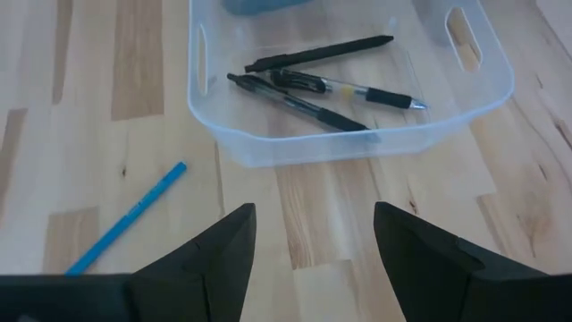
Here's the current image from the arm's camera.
1. Which way to the blue pencil from the tool tip, left or right? Return JSON.
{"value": "left"}
2. Which way to the black pen at pixel (248, 81) from the tool tip, left or right? Return JSON.
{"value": "left"}
3. Operator here: in the gripper camera, should I jog up or down to aim at the black pen at pixel (248, 81)? Return JSON.
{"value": "up"}
4. To aim the TCP right at the blue pencil, is that up or down in the image? Return JSON.
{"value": "down"}
5. Advance the TCP 13 centimeters along its approach direction: would it remain short of the black pen at pixel (248, 81)? Return JSON.
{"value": true}
